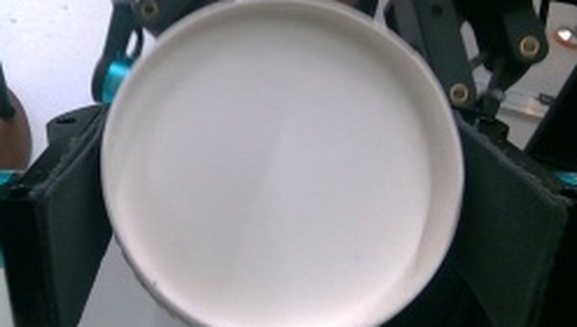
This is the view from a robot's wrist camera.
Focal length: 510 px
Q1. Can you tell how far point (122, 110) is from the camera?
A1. Depth: 8.1 centimetres.

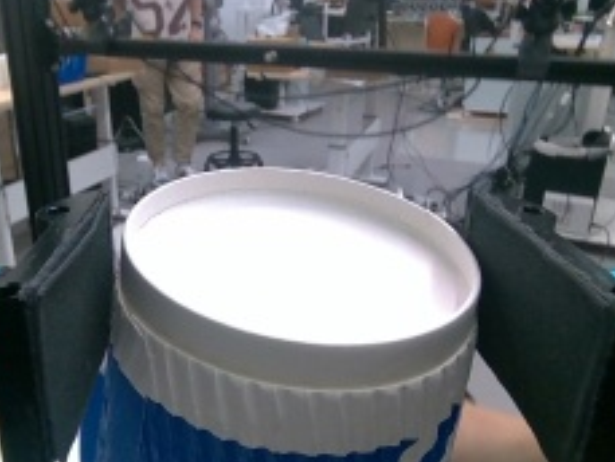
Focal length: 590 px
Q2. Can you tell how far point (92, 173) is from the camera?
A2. Depth: 259.9 centimetres.

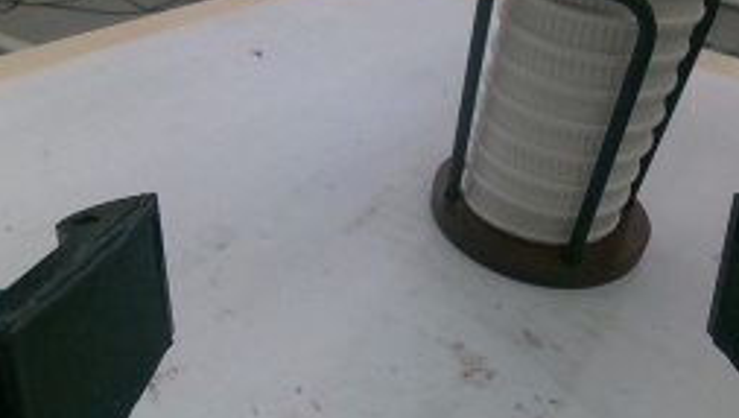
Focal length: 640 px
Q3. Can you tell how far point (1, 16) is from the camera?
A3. Depth: 204.7 centimetres.

